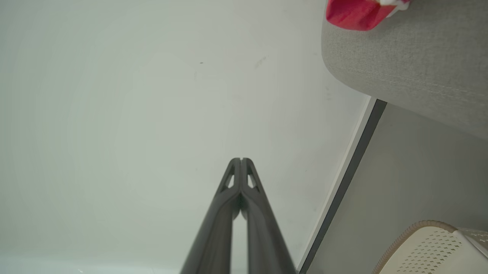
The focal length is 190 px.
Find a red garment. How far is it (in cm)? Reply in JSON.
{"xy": [355, 14], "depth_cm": 18.8}
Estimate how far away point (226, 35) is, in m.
0.49
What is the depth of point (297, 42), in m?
0.51
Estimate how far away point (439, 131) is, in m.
0.41
